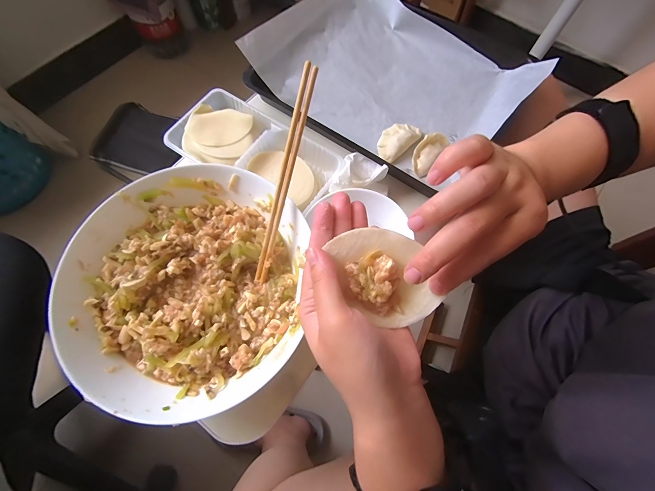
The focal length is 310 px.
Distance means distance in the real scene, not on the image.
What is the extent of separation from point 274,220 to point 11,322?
14.26 inches

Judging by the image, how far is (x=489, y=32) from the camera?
124.4 cm

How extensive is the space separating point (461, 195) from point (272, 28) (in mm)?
406

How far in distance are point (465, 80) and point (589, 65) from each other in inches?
40.85

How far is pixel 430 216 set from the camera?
0.179 metres

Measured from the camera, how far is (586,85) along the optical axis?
1169 millimetres

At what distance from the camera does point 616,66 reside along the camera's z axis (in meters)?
1.070

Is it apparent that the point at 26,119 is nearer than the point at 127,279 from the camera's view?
No

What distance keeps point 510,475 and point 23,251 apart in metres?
0.655

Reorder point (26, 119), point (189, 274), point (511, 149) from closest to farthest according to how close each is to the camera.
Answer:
point (511, 149) < point (189, 274) < point (26, 119)

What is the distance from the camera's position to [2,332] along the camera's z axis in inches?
14.53

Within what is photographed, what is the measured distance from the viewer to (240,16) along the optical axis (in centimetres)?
126.7

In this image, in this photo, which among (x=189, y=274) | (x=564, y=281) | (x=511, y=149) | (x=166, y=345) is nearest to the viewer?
(x=511, y=149)

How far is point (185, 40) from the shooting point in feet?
4.093

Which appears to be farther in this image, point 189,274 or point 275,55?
point 275,55

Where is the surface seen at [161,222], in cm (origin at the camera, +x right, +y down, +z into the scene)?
(-16.5, -2.3, 31.4)

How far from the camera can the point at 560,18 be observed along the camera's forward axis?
108.0cm

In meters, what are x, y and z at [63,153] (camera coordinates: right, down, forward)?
(-0.841, -0.293, 1.000)

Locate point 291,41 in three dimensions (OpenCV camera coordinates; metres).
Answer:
(-0.052, -0.292, 0.451)

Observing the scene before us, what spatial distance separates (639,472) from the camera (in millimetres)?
205

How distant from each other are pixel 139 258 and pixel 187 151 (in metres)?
0.147

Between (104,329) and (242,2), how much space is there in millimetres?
1424

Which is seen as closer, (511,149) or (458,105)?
(511,149)
